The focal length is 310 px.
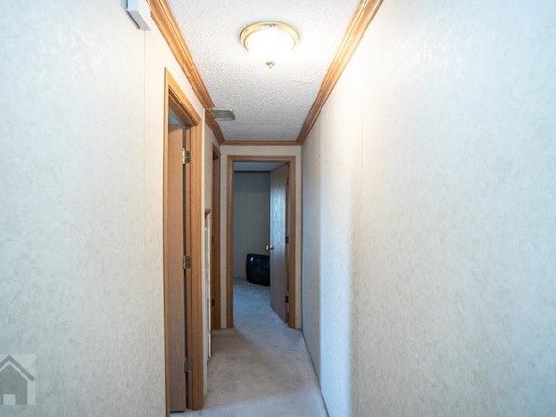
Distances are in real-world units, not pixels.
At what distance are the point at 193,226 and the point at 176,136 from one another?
0.68 m

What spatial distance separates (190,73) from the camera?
194 cm

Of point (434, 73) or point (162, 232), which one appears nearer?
point (434, 73)

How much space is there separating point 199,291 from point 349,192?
1426 millimetres

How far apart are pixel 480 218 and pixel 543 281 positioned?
171 millimetres

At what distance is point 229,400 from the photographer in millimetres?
2536

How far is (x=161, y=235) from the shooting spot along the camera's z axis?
4.78ft

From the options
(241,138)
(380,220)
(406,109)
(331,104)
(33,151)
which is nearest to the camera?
(33,151)

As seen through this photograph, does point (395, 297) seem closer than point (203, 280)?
Yes

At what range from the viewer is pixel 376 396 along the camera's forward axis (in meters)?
1.28

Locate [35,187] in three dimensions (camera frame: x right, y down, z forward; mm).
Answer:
(-497, -44, 643)

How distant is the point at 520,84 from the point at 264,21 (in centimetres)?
123

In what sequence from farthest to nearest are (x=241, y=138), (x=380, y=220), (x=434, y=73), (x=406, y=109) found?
(x=241, y=138), (x=380, y=220), (x=406, y=109), (x=434, y=73)

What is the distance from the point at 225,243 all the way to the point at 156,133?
2.78 meters

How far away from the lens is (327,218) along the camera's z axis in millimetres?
2326

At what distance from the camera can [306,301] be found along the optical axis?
11.6ft

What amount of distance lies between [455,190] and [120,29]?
3.64 ft

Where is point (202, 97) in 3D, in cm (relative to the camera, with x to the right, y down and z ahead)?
(-58, -86, 241)

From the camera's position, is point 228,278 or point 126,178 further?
point 228,278

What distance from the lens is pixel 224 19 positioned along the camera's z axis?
1.44 m

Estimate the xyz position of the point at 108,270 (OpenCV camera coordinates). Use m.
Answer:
(-0.51, 0.19, 0.95)

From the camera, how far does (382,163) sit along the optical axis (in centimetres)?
122

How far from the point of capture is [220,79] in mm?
2163
